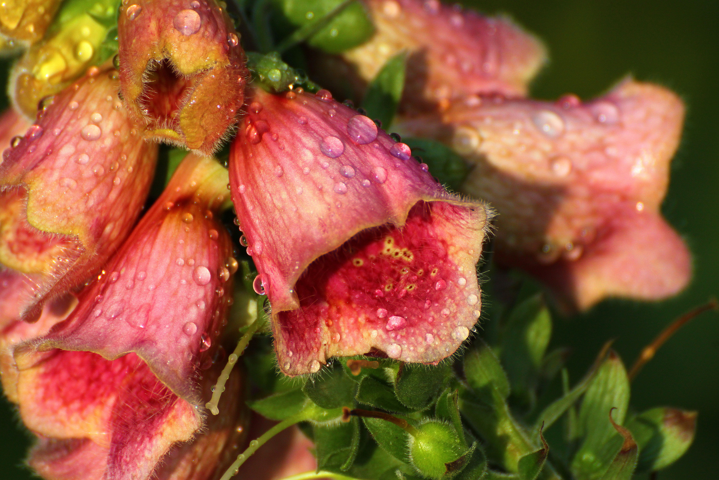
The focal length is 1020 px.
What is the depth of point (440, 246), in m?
0.115
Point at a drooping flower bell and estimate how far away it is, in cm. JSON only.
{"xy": [577, 188], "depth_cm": 15.0}
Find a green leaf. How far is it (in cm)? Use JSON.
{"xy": [525, 346], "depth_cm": 15.0}
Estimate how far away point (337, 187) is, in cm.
11.1
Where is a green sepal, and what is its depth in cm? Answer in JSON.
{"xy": [386, 90], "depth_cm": 14.0}
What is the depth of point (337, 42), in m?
0.145
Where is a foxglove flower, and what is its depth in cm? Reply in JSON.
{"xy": [350, 235], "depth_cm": 10.9}
